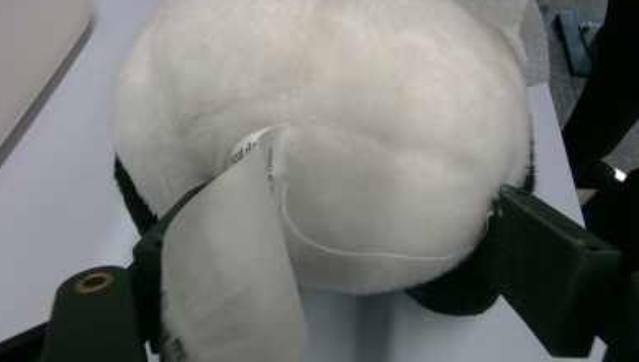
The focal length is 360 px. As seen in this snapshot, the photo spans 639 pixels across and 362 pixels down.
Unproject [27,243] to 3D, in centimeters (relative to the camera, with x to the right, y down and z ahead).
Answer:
(-15.6, 3.3, 19.0)

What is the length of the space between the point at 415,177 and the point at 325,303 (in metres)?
0.113

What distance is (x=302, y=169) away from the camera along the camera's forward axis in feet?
0.254

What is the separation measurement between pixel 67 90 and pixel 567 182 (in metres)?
0.318

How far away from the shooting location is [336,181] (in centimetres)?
7.7

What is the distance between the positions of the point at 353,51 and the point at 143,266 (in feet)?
0.226

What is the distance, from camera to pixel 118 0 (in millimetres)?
281

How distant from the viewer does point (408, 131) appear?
7.6cm

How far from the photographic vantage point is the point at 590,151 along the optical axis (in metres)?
0.413

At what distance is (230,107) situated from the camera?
0.082 m

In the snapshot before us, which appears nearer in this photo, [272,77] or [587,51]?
[272,77]

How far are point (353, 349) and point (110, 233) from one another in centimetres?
13.9

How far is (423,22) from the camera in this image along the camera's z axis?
0.289 ft

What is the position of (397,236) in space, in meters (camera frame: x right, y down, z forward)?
(0.017, 0.012, 0.077)

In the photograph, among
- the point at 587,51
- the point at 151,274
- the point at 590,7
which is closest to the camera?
the point at 151,274

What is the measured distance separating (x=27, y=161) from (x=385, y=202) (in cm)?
23.5

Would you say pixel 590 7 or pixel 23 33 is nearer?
pixel 23 33

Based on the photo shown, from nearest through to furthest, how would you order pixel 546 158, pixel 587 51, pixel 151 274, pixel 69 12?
pixel 151 274 < pixel 546 158 < pixel 69 12 < pixel 587 51

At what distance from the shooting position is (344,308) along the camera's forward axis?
0.170 metres

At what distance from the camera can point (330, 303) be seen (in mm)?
171

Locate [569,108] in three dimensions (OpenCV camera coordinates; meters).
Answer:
(0.762, -0.220, 1.066)

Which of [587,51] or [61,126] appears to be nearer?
[61,126]

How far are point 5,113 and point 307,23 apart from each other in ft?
0.700
